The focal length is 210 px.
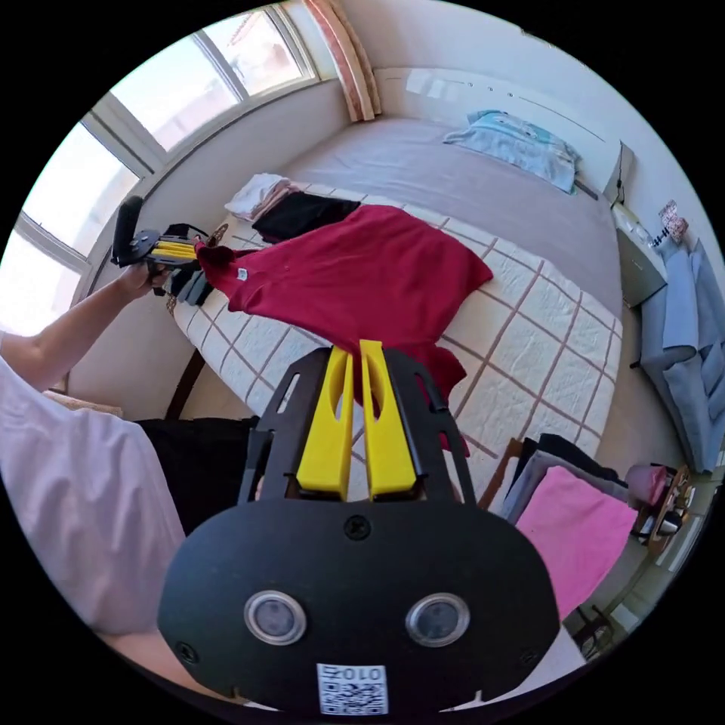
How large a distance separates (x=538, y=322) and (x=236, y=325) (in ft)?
3.593

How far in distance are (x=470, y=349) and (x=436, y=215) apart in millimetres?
601

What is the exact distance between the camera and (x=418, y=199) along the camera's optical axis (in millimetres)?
760

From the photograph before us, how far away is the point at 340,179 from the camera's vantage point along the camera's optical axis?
900 millimetres

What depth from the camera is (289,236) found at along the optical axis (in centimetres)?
70.9

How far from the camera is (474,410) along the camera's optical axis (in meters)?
0.509

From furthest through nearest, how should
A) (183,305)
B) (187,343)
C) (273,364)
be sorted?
1. (187,343)
2. (183,305)
3. (273,364)

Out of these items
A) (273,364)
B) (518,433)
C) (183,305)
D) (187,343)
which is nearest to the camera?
(518,433)

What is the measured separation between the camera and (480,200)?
703mm

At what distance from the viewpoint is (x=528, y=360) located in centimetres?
50.1

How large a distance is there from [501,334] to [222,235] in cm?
153.5

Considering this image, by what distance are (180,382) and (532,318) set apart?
2.389 m

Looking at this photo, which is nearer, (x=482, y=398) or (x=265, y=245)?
(x=482, y=398)

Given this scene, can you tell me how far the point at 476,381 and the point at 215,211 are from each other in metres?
1.775

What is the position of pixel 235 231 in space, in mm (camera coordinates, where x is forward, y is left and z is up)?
(952, 753, 808)

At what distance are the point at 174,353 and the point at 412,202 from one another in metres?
1.960

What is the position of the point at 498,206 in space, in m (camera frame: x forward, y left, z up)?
(0.679, -0.621, 0.746)

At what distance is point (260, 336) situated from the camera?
726 mm

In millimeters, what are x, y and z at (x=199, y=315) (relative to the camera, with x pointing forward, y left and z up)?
(835, 802, 263)

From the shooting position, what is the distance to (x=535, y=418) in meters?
0.458

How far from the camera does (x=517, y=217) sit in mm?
647

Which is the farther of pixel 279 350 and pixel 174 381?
pixel 174 381

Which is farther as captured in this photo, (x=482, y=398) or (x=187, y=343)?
(x=187, y=343)
